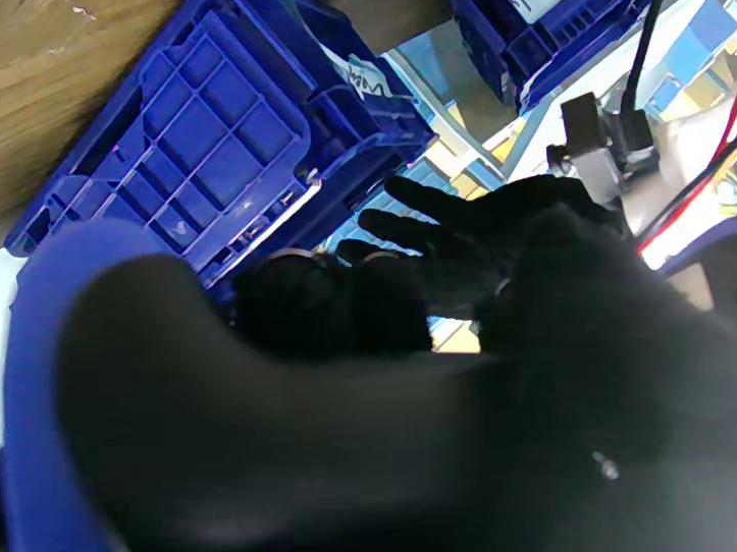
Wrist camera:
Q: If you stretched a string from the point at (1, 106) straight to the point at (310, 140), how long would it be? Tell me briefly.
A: Around 18.0 centimeters.
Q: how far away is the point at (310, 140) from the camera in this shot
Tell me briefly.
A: Maybe 32.8 centimeters.
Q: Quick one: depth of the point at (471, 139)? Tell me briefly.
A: Around 74.1 centimeters.
